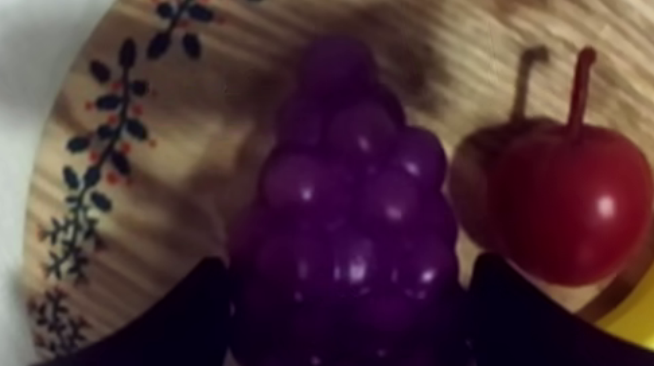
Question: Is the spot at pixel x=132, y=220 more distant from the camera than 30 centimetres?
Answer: no

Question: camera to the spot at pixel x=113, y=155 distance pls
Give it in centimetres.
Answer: 15 centimetres

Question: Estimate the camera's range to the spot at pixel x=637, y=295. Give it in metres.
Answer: 0.16 metres

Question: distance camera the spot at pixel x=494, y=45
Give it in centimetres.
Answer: 16 centimetres

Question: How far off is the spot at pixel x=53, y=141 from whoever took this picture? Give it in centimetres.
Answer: 15 centimetres

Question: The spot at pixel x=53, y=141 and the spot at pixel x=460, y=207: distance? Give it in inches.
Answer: 5 inches

